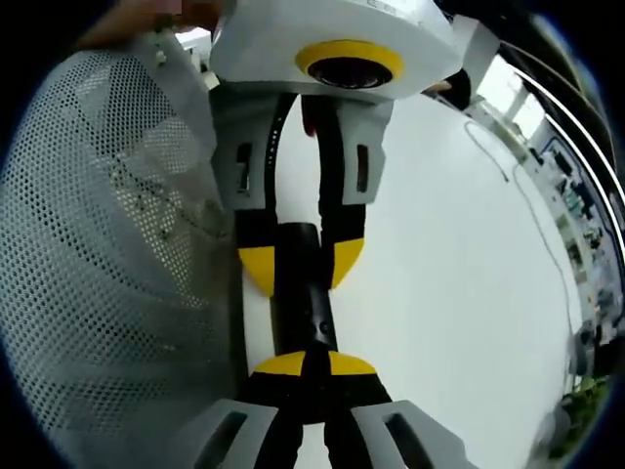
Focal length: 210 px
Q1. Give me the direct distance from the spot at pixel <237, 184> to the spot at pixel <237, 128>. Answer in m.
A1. 0.028 m

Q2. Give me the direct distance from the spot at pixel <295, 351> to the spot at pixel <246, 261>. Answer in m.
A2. 0.066 m

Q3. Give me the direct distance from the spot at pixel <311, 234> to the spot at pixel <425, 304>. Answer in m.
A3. 0.121 m

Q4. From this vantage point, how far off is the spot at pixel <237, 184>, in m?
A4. 0.095 m

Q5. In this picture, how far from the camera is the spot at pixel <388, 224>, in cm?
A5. 19.8 cm

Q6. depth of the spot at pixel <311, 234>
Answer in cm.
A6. 16.6 cm

